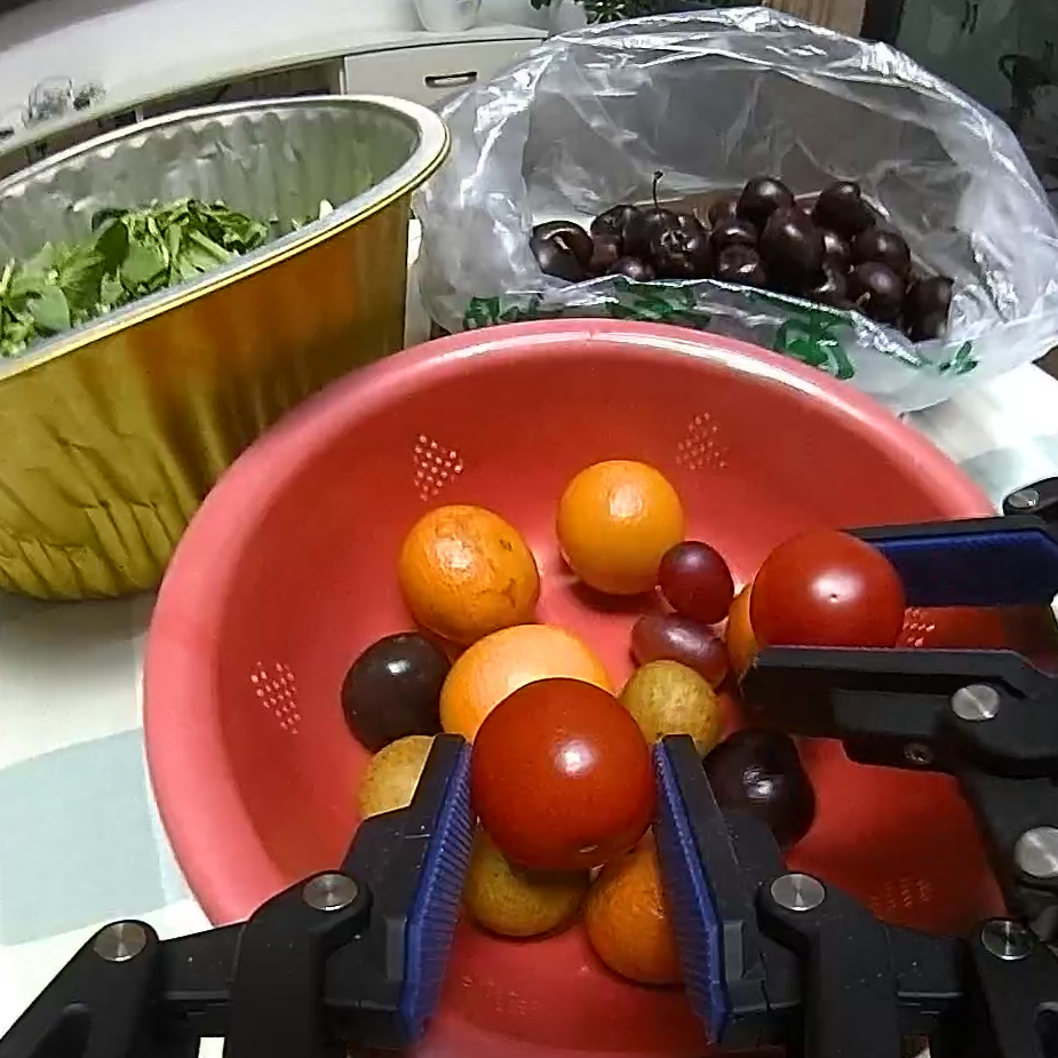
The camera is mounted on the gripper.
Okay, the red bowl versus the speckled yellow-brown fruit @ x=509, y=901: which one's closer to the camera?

speckled yellow-brown fruit

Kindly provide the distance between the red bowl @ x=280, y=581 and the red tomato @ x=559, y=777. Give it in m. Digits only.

0.080

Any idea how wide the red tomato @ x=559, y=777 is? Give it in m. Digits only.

0.030

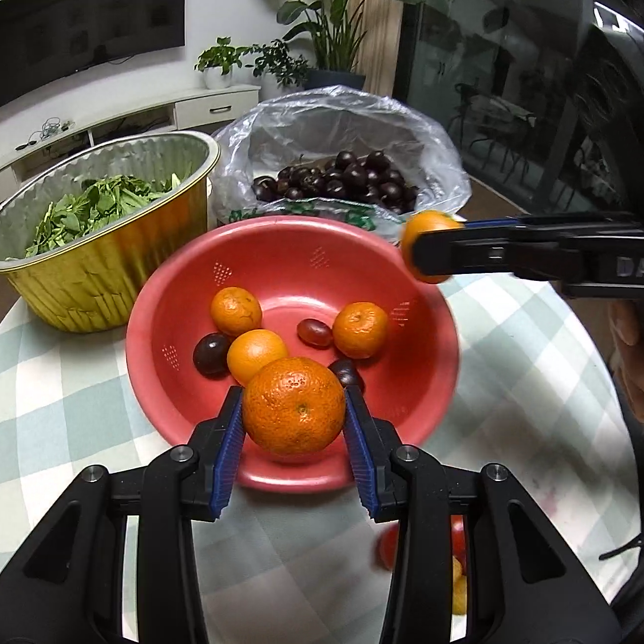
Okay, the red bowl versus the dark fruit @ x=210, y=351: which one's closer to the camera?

dark fruit

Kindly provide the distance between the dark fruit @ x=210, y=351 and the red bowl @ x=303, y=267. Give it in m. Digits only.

0.103

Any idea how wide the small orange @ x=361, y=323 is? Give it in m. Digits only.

0.037

